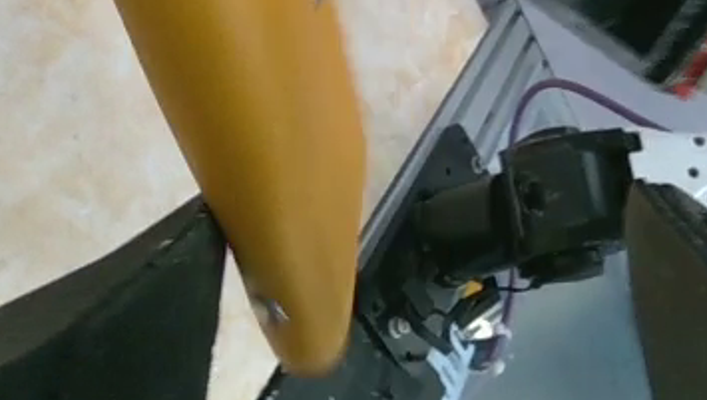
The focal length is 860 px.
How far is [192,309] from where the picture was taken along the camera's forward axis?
12.4 cm

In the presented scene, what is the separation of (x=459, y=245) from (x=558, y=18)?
350 millimetres

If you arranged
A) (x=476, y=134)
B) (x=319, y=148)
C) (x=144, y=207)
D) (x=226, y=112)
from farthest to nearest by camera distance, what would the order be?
(x=476, y=134)
(x=144, y=207)
(x=319, y=148)
(x=226, y=112)

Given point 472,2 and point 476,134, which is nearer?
point 476,134

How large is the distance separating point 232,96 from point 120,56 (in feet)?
1.018

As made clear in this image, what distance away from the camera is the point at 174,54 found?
0.124 m

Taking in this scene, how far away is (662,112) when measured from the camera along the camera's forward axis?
806 millimetres

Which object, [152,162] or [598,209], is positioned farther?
[598,209]

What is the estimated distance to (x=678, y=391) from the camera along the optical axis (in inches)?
4.47

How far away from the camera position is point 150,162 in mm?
424

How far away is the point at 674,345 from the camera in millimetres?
115

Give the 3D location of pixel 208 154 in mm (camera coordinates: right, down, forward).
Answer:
(-22, -7, 134)

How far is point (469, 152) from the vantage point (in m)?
0.654

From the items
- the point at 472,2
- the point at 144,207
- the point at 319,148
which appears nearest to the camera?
the point at 319,148

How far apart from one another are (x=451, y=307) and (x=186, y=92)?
0.466 metres

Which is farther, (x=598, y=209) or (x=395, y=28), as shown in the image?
(x=395, y=28)

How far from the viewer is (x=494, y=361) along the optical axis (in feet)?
2.031

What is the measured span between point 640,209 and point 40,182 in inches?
11.66

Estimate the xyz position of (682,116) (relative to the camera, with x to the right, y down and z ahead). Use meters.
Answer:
(0.317, -0.079, 0.800)

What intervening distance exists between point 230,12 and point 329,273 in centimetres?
5.2

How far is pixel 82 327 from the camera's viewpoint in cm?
9.3

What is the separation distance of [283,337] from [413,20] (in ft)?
1.709

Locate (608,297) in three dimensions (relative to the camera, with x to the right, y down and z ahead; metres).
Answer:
(0.245, 0.093, 0.822)
